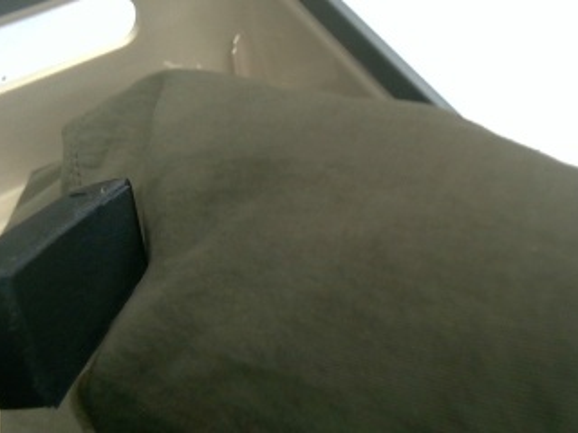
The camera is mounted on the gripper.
> Which has more distance from the camera: the spot at pixel (186,22) or the spot at pixel (492,31)?
the spot at pixel (492,31)
> Which has more distance from the camera: the spot at pixel (544,67) or the spot at pixel (329,24)?
the spot at pixel (544,67)
> Which has more distance from the camera: the spot at pixel (224,31) or the spot at pixel (569,29)?
the spot at pixel (569,29)
> Quick sanity check: the spot at pixel (483,44) more than 4 in out from the camera? Write 1 for yes and 0 for no.
1
